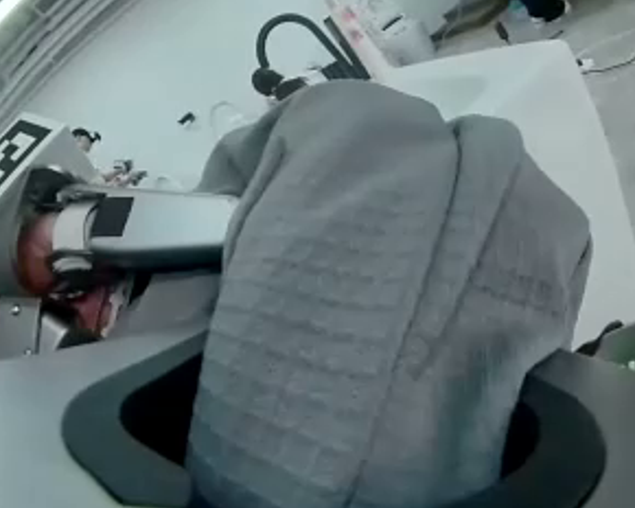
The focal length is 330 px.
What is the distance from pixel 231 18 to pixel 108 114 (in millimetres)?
1663

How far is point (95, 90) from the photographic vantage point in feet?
9.347

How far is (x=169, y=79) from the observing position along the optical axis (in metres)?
2.934

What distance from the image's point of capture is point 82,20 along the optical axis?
223.4 centimetres

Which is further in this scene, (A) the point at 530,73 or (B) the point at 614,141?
(B) the point at 614,141

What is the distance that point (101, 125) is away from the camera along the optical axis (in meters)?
3.020

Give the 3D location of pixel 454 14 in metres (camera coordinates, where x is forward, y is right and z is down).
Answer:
(2.879, 1.559, -2.608)

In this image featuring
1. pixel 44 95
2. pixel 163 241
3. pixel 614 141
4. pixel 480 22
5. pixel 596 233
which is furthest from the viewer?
pixel 44 95

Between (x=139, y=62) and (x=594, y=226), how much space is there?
12.476 feet

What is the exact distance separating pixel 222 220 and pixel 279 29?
3.568 meters

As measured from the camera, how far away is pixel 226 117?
3060 mm

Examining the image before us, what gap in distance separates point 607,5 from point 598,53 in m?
0.615

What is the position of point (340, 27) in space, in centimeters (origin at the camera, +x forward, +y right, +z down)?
(54.4, 4.3, -43.7)

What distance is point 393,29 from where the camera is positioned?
2.827m

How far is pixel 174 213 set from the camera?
0.131 metres

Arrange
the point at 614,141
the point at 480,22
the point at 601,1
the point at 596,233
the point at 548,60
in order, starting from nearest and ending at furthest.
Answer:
the point at 548,60 → the point at 596,233 → the point at 614,141 → the point at 601,1 → the point at 480,22

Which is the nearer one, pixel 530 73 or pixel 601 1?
pixel 530 73

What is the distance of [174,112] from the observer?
308.7 cm

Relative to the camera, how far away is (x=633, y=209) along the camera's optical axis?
592 mm

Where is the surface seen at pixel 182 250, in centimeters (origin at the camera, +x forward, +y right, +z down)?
(12.9, -5.3, 0.0)

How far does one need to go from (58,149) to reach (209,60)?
137.08 inches

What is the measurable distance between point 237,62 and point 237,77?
161 mm

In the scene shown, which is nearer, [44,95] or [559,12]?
[559,12]
